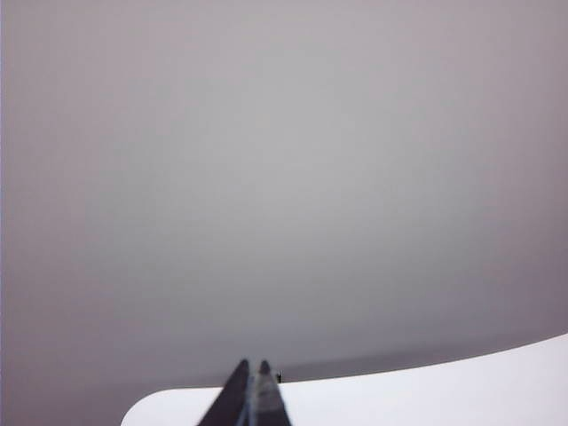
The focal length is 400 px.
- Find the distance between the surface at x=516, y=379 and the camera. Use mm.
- Looks like 524 mm.
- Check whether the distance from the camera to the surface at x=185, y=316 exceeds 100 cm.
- no
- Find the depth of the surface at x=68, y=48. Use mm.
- Roughly 587 mm from the viewpoint.
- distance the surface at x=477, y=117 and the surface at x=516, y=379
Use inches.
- About 18 in apart.
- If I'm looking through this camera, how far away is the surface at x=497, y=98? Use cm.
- I'd say 73 cm.
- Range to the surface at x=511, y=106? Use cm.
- Depth: 74 cm.
